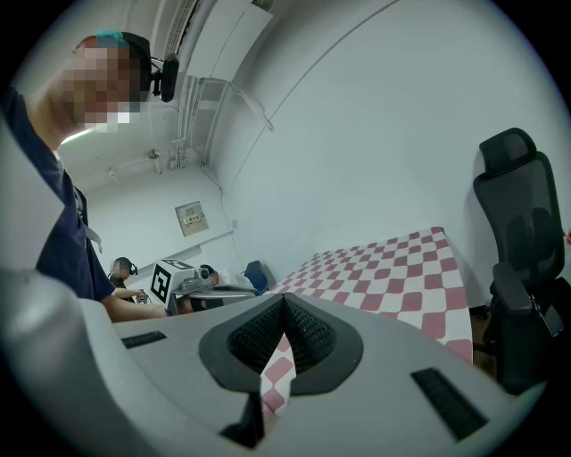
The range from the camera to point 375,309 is thirty-six centimetres.
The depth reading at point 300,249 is one hundred forty-two centimetres.
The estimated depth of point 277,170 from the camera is one hundred twenty-eight centimetres.
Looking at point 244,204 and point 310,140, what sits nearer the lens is point 310,140.
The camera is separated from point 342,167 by eighty-five centimetres.
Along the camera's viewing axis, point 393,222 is seventy-two centimetres out.
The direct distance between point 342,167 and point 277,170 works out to sixty-six centimetres.
